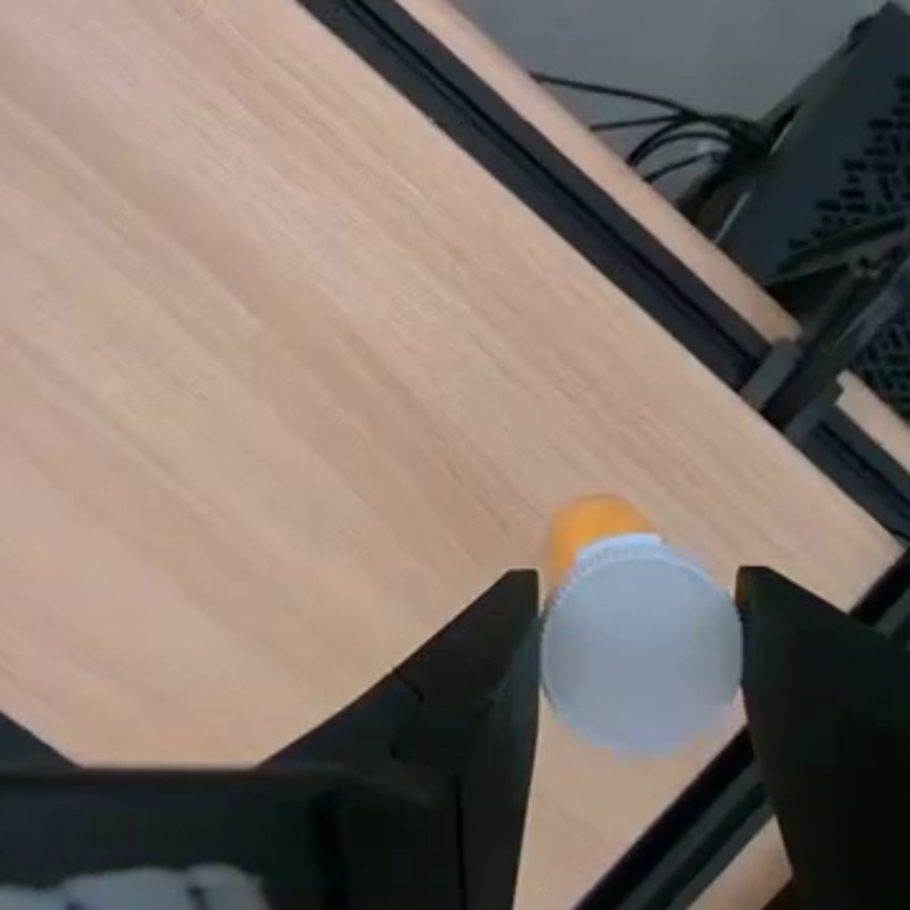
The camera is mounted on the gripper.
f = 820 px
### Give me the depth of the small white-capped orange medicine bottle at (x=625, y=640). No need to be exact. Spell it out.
Ten centimetres.

